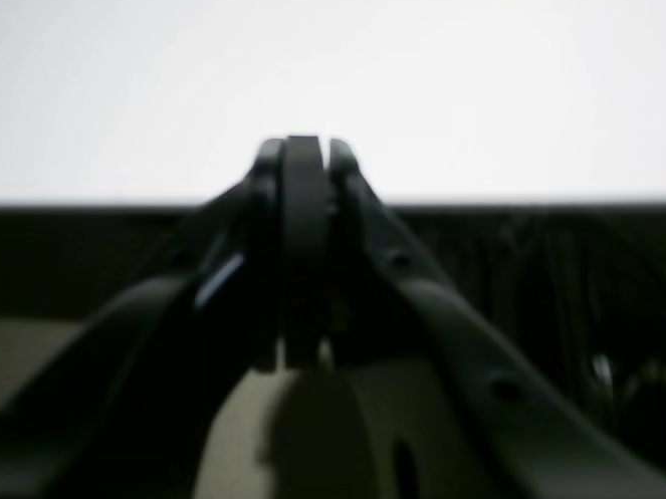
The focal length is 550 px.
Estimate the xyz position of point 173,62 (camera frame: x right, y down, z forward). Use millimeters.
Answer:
(-82, -96, 269)

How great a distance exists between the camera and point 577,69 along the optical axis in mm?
213

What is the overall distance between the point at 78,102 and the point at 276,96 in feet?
0.371

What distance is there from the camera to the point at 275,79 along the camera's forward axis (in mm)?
249

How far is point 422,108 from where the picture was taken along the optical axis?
0.224 metres

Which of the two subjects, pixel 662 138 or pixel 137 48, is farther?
pixel 137 48

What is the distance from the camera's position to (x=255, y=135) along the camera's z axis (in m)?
0.240

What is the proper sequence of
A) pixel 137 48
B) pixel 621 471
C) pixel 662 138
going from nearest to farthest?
pixel 621 471
pixel 662 138
pixel 137 48

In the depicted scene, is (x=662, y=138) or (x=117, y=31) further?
(x=117, y=31)

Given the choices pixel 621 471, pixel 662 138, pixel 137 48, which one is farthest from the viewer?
pixel 137 48

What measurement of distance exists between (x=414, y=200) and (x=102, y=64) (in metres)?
0.189

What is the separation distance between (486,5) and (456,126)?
0.061m

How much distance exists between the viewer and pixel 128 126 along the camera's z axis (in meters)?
0.262

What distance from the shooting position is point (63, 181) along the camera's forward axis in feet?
0.852

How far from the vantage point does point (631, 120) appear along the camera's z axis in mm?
201

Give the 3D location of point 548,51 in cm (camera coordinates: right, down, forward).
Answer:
(8.6, -8.0, 21.9)

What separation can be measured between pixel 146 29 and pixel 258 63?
0.078 meters

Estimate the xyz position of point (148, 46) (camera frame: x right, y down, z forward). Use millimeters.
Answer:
(-98, -108, 278)

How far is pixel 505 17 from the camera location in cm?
23.0

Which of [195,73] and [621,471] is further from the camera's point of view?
[195,73]

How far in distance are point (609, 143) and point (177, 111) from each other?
186 millimetres

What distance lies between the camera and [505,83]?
0.219 metres

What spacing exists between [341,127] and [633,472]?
7.56 inches
